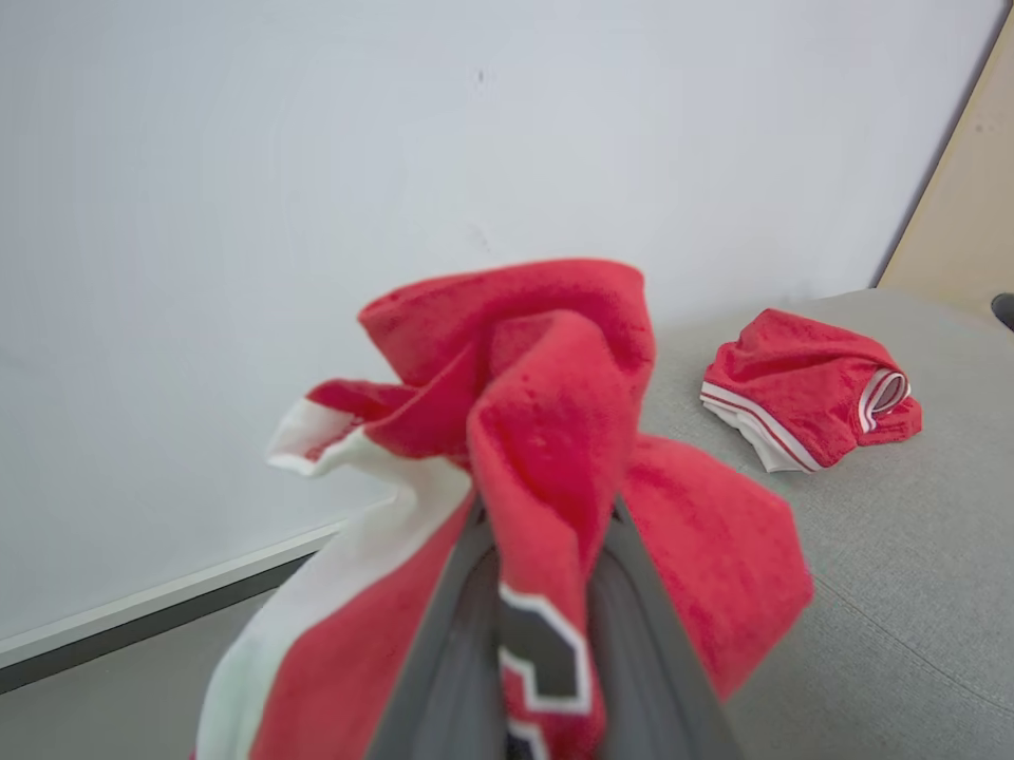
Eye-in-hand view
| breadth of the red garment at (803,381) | 13.5 cm |
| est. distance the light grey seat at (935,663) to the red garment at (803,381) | 22.6 cm |
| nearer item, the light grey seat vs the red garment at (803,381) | the light grey seat |
